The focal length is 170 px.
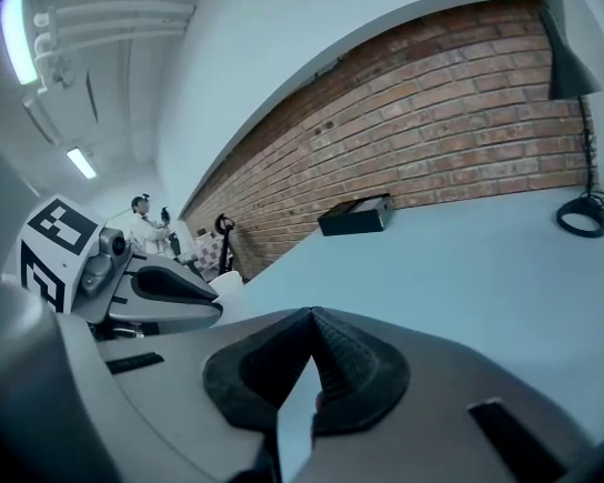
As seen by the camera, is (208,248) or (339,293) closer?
(339,293)

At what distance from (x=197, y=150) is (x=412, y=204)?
176.0 centimetres

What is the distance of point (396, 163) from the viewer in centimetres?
55.7

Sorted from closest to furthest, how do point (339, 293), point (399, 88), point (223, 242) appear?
point (339, 293)
point (399, 88)
point (223, 242)

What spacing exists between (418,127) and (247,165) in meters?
1.11

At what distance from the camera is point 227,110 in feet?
2.66

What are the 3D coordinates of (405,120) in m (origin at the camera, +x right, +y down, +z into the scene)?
(0.378, -0.438, 0.453)

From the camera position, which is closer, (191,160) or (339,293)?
(339,293)

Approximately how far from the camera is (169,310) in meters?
0.12

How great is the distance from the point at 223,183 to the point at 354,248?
1.50 meters

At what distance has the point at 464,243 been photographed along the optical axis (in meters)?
0.30

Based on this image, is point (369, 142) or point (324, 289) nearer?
point (324, 289)

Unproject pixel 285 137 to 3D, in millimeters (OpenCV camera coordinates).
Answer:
(-95, -575, 819)

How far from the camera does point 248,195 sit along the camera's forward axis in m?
1.33

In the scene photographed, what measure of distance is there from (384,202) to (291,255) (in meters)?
0.42

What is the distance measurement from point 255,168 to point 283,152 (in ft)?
1.02

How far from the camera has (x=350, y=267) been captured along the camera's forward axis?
434mm

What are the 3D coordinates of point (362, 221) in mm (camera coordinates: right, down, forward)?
(210, -68, 555)

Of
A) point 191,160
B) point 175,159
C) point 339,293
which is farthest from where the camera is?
point 175,159

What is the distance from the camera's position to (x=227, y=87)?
71.6 centimetres

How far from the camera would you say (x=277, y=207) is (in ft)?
3.80

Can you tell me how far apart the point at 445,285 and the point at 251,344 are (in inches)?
13.27

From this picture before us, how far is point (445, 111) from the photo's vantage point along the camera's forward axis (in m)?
0.35
